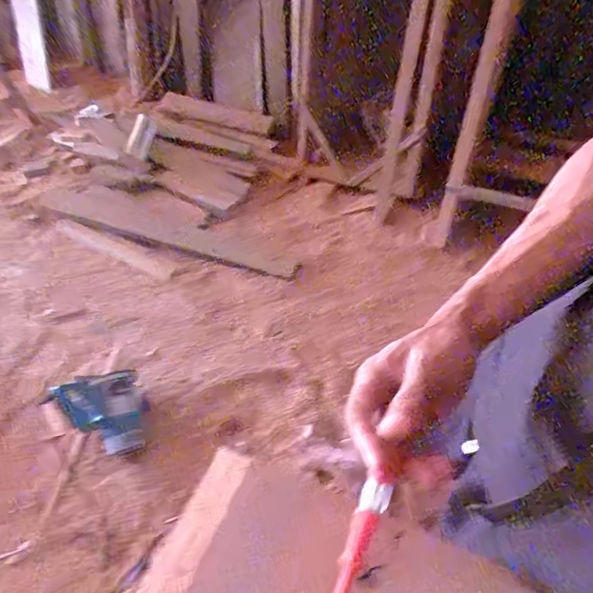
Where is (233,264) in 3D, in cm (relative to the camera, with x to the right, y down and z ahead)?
(-25.8, -13.0, 194.4)

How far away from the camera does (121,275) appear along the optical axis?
2.136 m

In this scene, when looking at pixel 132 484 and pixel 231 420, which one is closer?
pixel 132 484

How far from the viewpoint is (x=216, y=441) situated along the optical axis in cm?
145.1

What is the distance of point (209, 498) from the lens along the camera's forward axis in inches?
19.58

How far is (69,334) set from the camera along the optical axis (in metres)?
1.817

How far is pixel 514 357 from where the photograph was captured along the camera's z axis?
37.5 cm

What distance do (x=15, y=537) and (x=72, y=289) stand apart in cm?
93.4

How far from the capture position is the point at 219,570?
1.480 ft

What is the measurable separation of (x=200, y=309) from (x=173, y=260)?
33.7 centimetres

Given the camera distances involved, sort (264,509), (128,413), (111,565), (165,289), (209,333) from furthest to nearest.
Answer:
(165,289) → (209,333) → (128,413) → (111,565) → (264,509)

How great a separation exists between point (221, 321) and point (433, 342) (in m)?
1.501

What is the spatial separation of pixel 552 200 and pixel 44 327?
1816 millimetres

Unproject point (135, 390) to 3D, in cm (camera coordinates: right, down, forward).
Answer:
(-48.5, 28.3, 142.5)

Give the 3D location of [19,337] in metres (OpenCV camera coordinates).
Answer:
(-1.009, 0.149, 1.727)

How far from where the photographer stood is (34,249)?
2026 mm

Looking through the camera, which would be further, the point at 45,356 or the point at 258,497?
the point at 45,356

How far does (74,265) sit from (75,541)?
1288 millimetres

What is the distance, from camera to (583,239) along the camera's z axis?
358mm

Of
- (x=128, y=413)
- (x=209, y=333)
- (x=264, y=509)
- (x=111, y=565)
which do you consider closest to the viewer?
(x=264, y=509)

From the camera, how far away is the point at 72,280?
6.475 feet

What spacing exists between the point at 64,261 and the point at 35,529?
3.998ft

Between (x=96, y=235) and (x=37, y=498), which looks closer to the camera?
(x=37, y=498)
